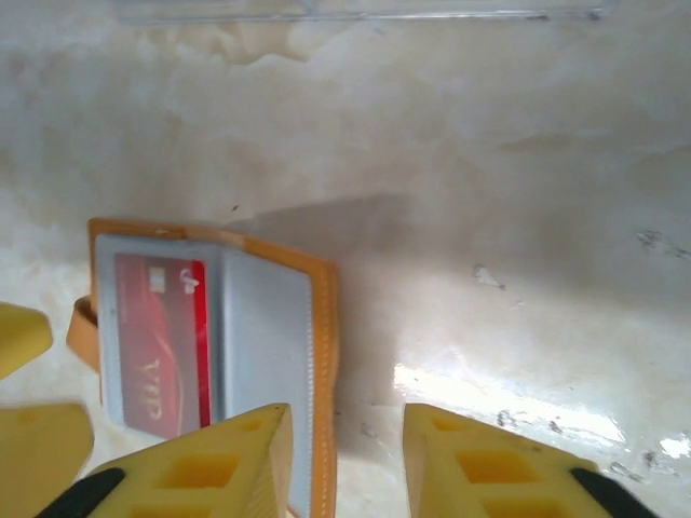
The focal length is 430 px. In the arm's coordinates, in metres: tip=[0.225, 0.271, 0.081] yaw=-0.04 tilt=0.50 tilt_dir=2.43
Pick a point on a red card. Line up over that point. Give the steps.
Red card: pixel (162, 340)
Where the gripper would land: (423, 330)
Offset right in the image ≈ -0.115 m
Offset up in the image ≈ -0.014 m
Image right, in the arm's axes = (cos(yaw), sin(yaw)) = (cos(-0.04), sin(-0.04)) = (0.999, -0.040)
Image up, in the arm's axes = (-sin(yaw), cos(yaw)) = (0.040, 0.999)
Move = offset right × image right + offset up × image up = -0.115 × (0.999, -0.040) + (-0.014) × (0.040, 0.999) = (-0.115, -0.009) m
Target = tip + move = (0.225, 0.271) + (-0.115, -0.009) = (0.110, 0.262) m
Distance to move = √((-0.115)² + (-0.009)²) = 0.115 m
Lined up before the move (within 0.02 m)? 0.115 ≥ 0.02, so no
